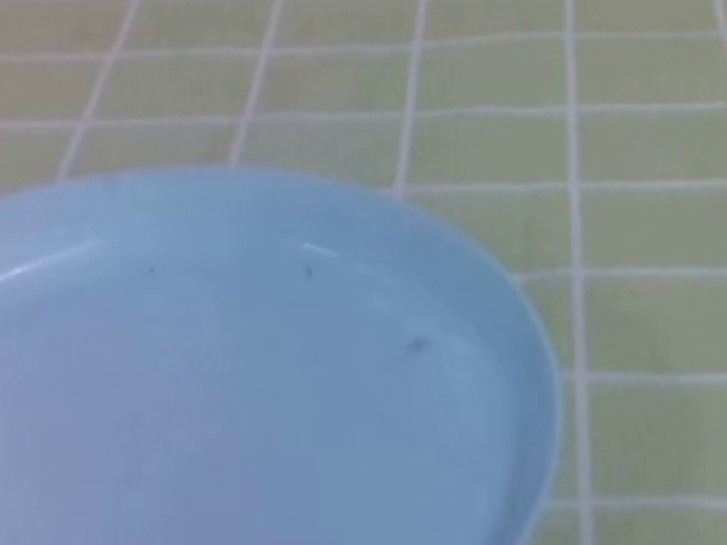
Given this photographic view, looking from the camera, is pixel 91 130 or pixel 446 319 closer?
pixel 446 319

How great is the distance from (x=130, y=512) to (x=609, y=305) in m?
0.135

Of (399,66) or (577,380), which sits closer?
(577,380)

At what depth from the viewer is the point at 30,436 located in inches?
14.18

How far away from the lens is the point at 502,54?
510 millimetres

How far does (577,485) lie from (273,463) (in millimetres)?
71

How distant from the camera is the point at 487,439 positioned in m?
0.339

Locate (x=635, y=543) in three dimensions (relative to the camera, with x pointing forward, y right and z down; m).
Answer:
(0.314, 0.059, 0.059)

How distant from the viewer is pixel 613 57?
501mm

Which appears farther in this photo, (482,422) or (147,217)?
(147,217)

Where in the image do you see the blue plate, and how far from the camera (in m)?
[127,482], 0.344 m

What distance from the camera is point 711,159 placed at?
0.441m

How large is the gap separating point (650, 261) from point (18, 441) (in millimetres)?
171

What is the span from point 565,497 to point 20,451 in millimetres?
129

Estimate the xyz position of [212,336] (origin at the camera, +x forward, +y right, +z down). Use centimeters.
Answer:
(38.5, -3.9, 1.7)

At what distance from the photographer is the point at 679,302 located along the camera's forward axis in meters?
0.383

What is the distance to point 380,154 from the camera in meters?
0.462

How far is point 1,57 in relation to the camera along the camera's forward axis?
542 mm
